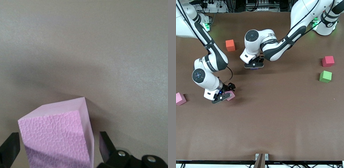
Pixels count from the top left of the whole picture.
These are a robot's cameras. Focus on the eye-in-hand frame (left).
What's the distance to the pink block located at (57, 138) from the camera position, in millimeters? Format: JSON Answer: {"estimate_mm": 118}
